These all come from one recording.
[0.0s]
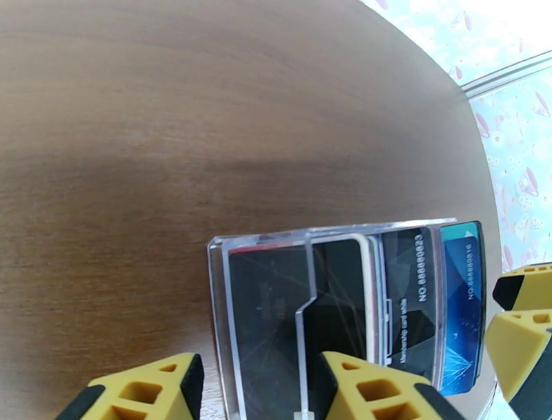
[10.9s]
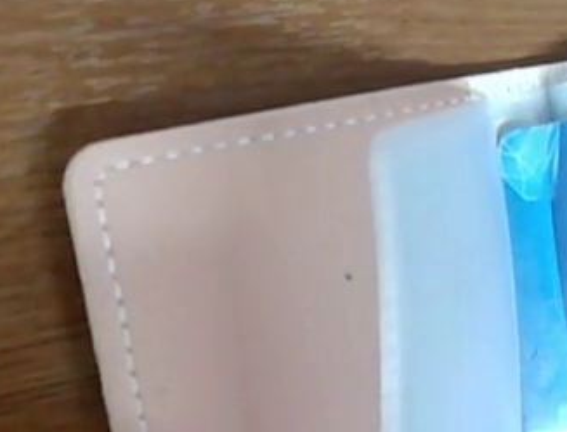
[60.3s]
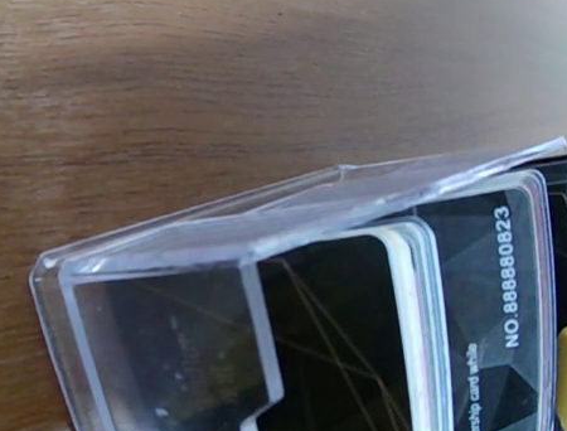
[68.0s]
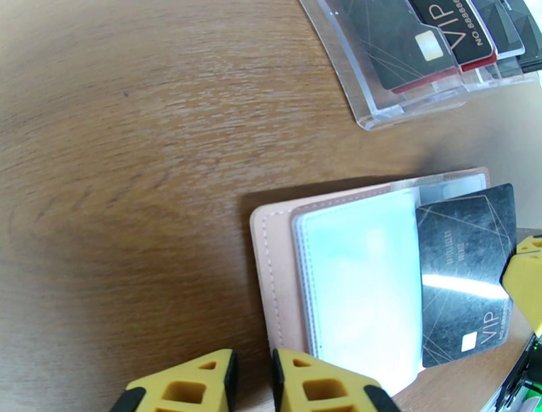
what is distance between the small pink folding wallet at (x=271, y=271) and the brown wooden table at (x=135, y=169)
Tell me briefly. Looks like 2.0 in.
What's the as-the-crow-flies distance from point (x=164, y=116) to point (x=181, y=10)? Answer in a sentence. My estimate is 1.7 in.
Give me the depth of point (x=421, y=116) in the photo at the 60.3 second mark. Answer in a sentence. Point (x=421, y=116) in the photo at the 60.3 second mark sits about 7.3 in away.
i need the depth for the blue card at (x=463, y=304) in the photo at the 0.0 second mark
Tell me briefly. 4.2 in, roughly.
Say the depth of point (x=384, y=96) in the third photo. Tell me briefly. Looks like 6.7 in.
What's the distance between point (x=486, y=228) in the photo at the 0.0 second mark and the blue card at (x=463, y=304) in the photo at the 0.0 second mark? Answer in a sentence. They're about 14.7 in apart.
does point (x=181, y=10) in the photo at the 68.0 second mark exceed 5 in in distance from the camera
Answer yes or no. no
